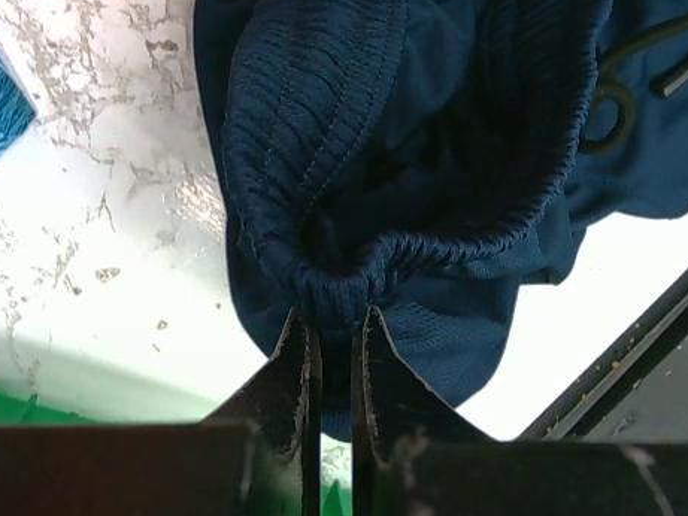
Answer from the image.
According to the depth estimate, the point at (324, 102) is 16.0 cm from the camera.
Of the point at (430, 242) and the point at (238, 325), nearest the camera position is the point at (430, 242).
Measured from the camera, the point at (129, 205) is 25.4 cm away.
